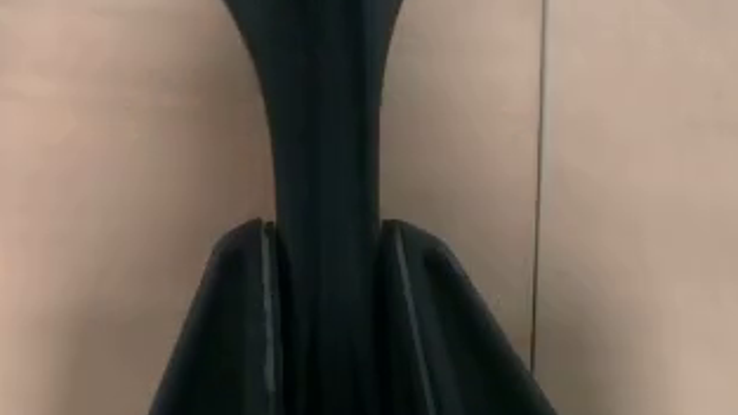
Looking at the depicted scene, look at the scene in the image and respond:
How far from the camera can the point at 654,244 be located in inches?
6.88

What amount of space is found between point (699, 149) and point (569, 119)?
29 millimetres

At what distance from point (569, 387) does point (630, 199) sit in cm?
4.7

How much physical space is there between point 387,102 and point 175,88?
0.170 ft

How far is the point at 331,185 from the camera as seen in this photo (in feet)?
0.389

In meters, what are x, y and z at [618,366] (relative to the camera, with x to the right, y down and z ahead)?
(0.050, 0.032, 0.161)

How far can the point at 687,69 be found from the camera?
7.80 inches

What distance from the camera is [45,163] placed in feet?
0.577

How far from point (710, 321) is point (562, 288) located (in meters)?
0.030

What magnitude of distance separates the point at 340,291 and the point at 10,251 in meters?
0.095

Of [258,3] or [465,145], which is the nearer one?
[258,3]

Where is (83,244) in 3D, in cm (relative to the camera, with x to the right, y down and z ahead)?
(-6.5, 0.8, 16.8)

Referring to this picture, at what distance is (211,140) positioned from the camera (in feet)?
0.596

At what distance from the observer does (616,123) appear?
0.190m

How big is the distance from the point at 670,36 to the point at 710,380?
8.8cm

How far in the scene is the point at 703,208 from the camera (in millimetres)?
179

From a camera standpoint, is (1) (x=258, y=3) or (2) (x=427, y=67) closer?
(1) (x=258, y=3)

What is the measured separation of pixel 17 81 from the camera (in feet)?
0.604

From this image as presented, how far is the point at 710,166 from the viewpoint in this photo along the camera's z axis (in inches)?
7.27

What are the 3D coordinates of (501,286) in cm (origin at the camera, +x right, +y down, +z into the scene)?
(2.7, 1.7, 16.8)
